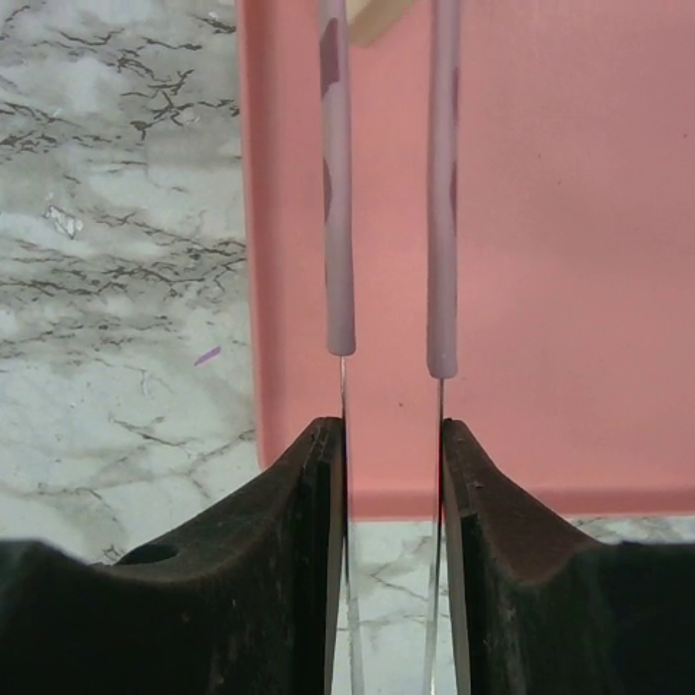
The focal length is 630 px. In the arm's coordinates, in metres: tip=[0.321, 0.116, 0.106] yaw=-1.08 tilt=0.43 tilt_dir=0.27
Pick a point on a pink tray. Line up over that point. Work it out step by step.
Pink tray: pixel (687, 129)
Spot straight below the gripper: (378, 298)
Gap right in the picture ≈ 0.106 m
Gap up in the picture ≈ 0.057 m
Picture right, in the arm's axes = (cos(yaw), sin(yaw)) = (cos(-1.08), sin(-1.08)) = (0.471, -0.882)
Picture up, in the arm's axes = (-sin(yaw), cos(yaw)) = (0.882, 0.471)
Move = gap right · picture right + gap up · picture up = 0.106 · (0.471, -0.882) + 0.057 · (0.882, 0.471) = (0.100, -0.067) m
New position = tip + move = (0.321, 0.116) + (0.100, -0.067) = (0.421, 0.049) m
Distance to move = √(0.100² + (-0.067)²) = 0.120 m
Lined up to begin with (within 0.02 m)? 0.120 ≥ 0.02, so no
